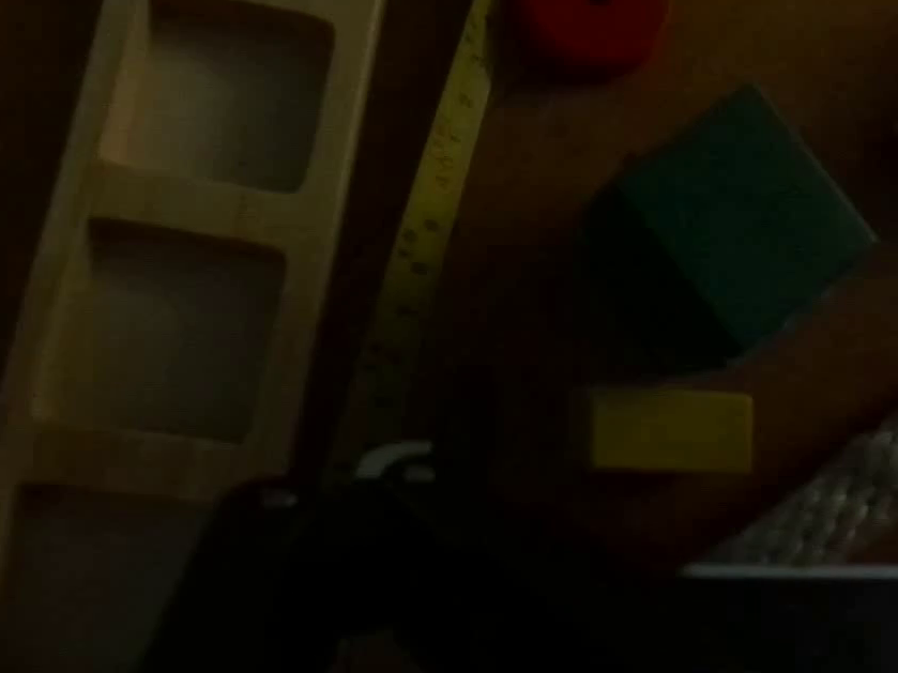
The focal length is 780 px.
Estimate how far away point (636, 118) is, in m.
0.190
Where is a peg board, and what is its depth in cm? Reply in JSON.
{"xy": [149, 403], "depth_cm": 15.7}
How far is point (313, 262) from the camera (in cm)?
16.0
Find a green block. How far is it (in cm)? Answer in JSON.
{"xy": [729, 232], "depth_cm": 12.2}
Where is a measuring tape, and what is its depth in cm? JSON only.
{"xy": [371, 417], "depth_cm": 16.6}
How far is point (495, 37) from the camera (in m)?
0.184
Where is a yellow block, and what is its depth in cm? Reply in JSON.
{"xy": [663, 430], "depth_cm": 15.1}
